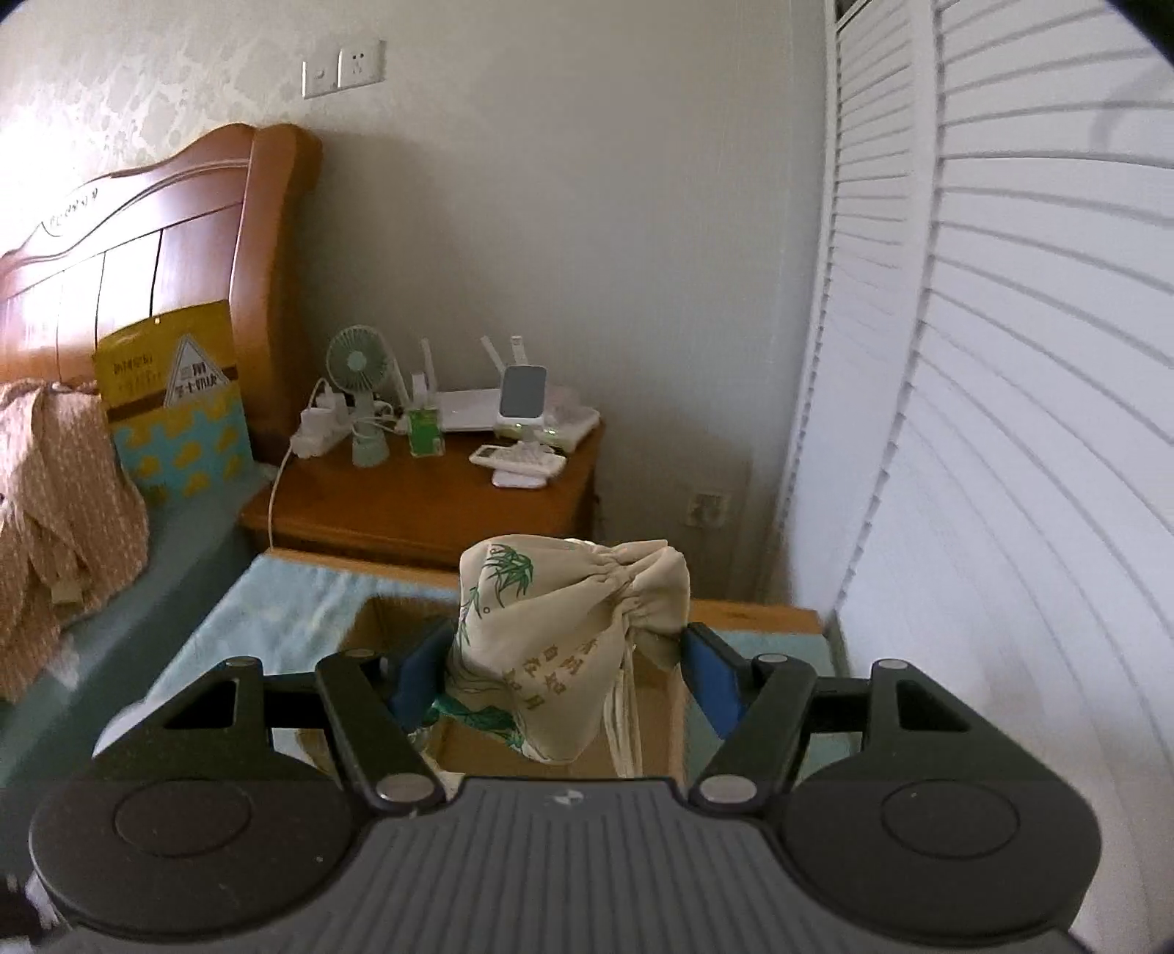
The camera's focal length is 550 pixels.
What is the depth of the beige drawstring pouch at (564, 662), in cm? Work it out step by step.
Actual span ~ 5.5 cm
Endpoints: (552, 764), (580, 541)
Apparent span = sqrt((580 - 552)**2 + (764 - 541)**2) = 225 px
Distance from the camera = focal length * actual span / apparent span = 550 * 5.5 / 225 = 13.4 cm
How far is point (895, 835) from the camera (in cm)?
4.3
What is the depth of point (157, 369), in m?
0.660
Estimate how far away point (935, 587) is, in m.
0.285
